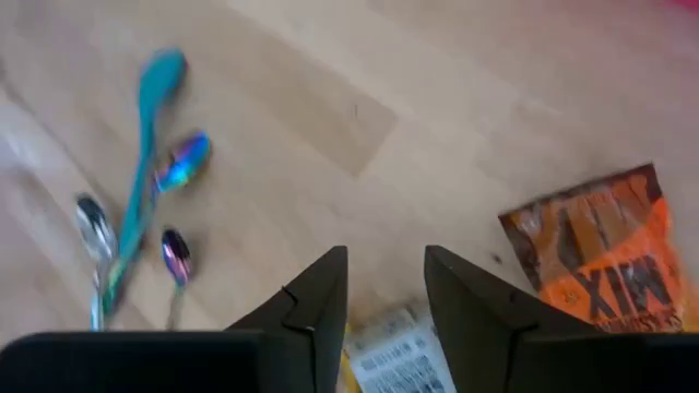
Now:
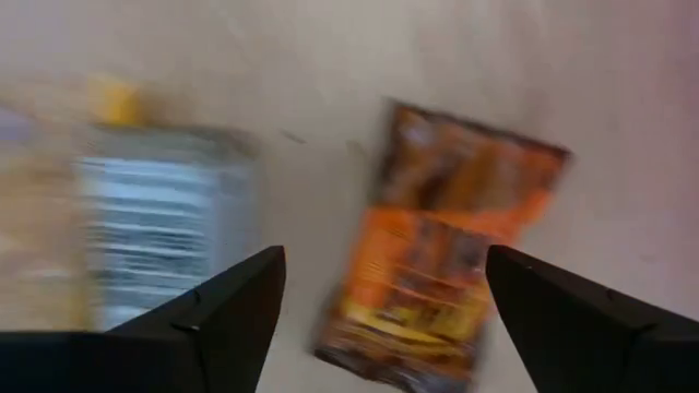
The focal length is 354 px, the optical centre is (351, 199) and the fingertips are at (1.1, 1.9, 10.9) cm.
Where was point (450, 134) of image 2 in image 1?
[553, 208]
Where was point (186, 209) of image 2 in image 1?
[426, 360]
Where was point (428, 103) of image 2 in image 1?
[519, 201]
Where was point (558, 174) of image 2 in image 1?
[656, 182]
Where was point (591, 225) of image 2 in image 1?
out of view
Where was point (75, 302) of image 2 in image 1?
out of view
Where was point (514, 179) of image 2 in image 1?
[623, 208]
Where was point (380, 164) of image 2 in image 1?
[520, 259]
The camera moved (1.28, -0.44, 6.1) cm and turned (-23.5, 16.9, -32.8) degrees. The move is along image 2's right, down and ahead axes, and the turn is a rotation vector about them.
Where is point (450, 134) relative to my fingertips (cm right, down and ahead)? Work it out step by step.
Same point in image 1: (553, 208)
Lens distortion: small, but there's too little parallax to triangulate reliably
Depth by eye ≈ 14.2 cm
Right of the camera = (x - centre x) * depth / focal length = (450 - 351) * 14.2 / 354 = 4.0 cm
Down from the camera = (y - centre y) * depth / focal length = (134 - 199) * 14.2 / 354 = -2.6 cm
Offset = (right, down, depth) - fingertips = (4.0, -2.6, 14.2) - (1.1, 1.9, 10.9) = (2.9, -4.5, 3.3) cm
Between the fingers? no
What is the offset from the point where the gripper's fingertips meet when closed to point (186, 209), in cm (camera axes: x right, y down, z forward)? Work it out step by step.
Same point in image 1: (426, 360)
Lens distortion: small
Without the rotation = (426, 360) rotated by (23.5, -16.9, 32.8) degrees = (271, 197)
Parallax in x = 271 - 186 = 85 px
Pixels from centre = 271 - 351 = -80 px
Depth = (focal length * move right - pixels from centre * move ahead) / parallax = (354 * 1.28 - (-80) * 6.1) / 85 = (453.12 - (-488)) / 85 = 941.12 / 85 = 11.1 cm
Right of the camera = (x - centre x) * depth / focal length = (186 - 351) * 11.1 / 354 = -5.2 cm
Down from the camera = (y - centre y) * depth / focal length = (209 - 199) * 11.1 / 354 = 0.3 cm
Offset = (right, down, depth) - fingertips = (-5.2, 0.3, 11.1) - (1.1, 1.9, 10.9) = (-6.3, -1.6, 0.2) cm
Between the fingers? no
